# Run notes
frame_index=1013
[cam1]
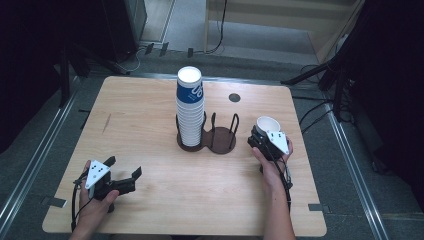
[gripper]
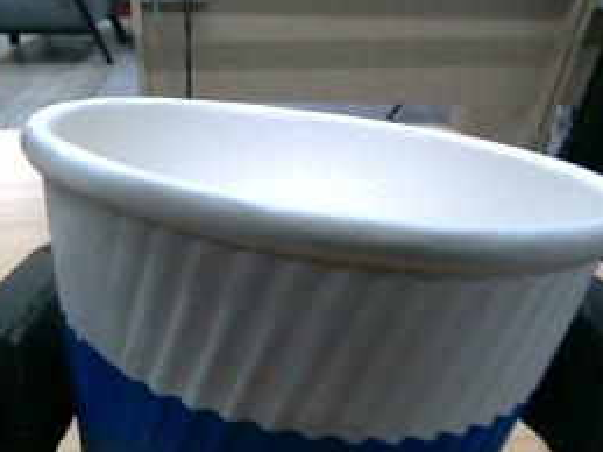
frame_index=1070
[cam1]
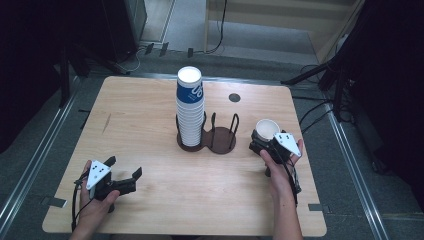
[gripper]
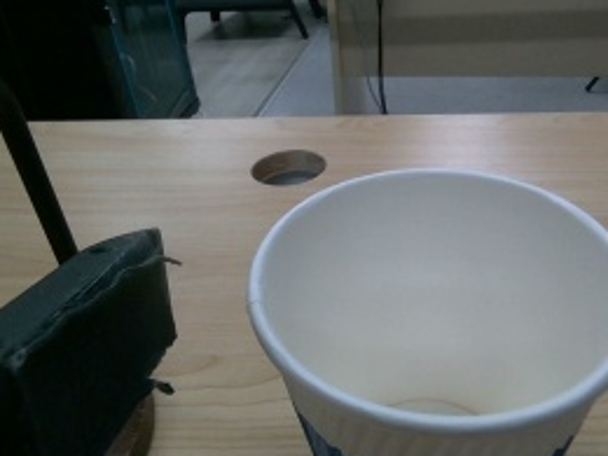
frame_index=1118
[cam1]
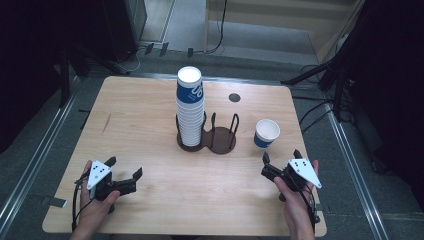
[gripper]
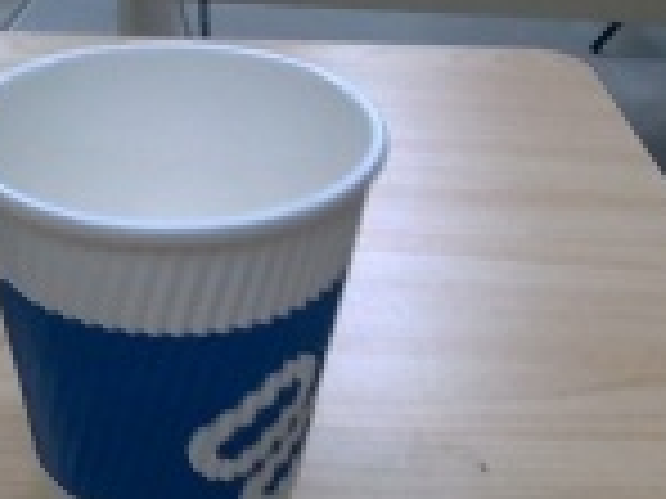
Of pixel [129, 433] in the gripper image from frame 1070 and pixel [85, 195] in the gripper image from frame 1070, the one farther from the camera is pixel [85, 195] in the gripper image from frame 1070.
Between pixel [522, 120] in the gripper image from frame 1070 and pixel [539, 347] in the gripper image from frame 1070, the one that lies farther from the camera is pixel [522, 120] in the gripper image from frame 1070.
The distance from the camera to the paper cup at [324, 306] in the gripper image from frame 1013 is 4.7 centimeters.
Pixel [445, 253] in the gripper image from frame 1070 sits 14.2 centimeters from the camera.
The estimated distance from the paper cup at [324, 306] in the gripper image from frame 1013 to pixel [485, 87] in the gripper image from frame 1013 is 163.5 centimeters.
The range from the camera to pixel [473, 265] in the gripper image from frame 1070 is 14.0 centimeters.
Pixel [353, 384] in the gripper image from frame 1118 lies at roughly 26.3 centimeters from the camera.
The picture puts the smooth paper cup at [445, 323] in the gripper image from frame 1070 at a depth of 15.2 centimeters.
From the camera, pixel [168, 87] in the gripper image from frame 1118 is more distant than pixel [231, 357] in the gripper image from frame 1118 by 4.4 centimeters.
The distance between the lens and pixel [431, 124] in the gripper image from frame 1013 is 233.8 centimeters.
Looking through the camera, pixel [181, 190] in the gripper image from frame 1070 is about 33.2 centimeters away.
